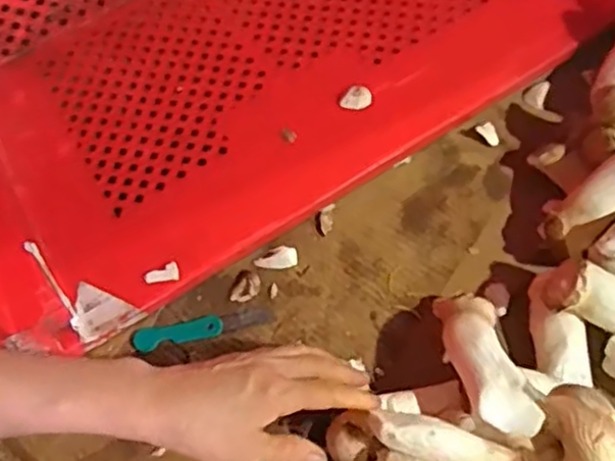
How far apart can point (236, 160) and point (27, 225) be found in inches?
7.32

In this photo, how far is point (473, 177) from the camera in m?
0.62

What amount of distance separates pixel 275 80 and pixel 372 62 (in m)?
0.09

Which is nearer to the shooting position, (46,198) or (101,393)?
(101,393)

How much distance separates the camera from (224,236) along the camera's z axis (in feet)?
1.89

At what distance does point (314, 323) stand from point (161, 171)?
0.618ft

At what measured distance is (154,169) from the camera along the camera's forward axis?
608mm

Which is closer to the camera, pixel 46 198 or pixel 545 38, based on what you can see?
pixel 46 198

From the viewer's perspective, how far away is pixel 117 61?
668 mm

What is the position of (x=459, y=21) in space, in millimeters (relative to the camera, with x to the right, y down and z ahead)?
(145, -200, 677)

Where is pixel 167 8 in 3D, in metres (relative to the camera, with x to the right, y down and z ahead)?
(-0.140, -0.222, 0.695)

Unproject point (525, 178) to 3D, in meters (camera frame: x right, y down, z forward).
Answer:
(0.191, -0.045, 0.622)

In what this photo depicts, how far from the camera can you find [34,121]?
24.97 inches

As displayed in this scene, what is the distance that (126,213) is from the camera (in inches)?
23.30

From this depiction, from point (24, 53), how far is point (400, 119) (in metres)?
0.37

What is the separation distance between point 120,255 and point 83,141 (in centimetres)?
12.6

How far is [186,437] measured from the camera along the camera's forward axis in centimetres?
41.9

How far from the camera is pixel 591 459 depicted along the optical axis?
0.44 m

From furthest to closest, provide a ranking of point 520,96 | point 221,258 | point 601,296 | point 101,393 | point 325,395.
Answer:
point 520,96
point 221,258
point 601,296
point 325,395
point 101,393

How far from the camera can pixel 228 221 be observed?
583 millimetres

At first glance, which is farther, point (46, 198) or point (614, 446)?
point (46, 198)

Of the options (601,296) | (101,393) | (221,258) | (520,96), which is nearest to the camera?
(101,393)

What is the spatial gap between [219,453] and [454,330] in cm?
18.9
